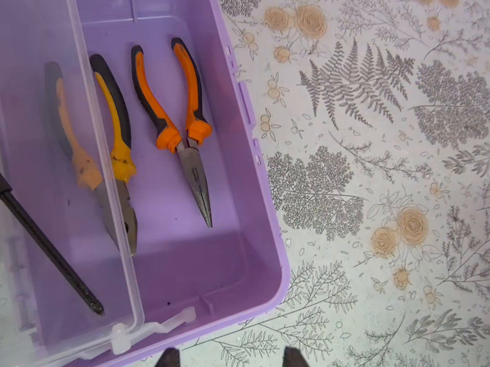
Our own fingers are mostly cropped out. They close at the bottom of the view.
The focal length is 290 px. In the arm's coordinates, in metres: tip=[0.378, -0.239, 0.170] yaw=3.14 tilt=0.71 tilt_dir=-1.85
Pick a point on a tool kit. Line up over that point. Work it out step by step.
Tool kit: at (198, 277)
Going straight down, the gripper lands at: (195, 316)
Offset right in the image ≈ 0.008 m
Offset up in the image ≈ 0.021 m
Image right, in the arm's axes = (cos(yaw), sin(yaw)) = (cos(3.14), sin(3.14)) = (-1.000, 0.002)
Image up, in the arm's axes = (-sin(yaw), cos(yaw)) = (-0.002, -1.000)
Move = offset right × image right + offset up × image up = 0.008 × (-1.000, 0.002) + 0.021 × (-0.002, -1.000) = (-0.008, -0.021) m
New position = tip + move = (0.378, -0.239) + (-0.008, -0.021) = (0.370, -0.260) m
Distance to move = √((-0.008)² + (-0.021)²) = 0.022 m
Lined up already (within 0.02 m)? 0.022 ≥ 0.02, so no
